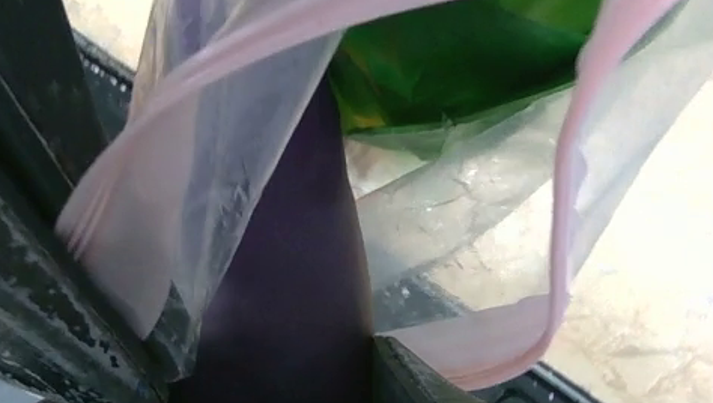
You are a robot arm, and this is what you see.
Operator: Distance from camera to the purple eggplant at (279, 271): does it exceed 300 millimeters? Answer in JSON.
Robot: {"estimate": false}
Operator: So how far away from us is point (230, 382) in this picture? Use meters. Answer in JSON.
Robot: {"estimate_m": 0.11}
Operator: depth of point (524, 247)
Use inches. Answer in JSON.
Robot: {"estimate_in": 16}
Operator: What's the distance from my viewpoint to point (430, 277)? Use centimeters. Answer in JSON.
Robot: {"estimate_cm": 42}
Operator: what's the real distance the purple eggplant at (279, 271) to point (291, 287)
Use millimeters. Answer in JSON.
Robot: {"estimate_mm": 4}
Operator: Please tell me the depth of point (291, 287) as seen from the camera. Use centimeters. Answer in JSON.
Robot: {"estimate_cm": 11}
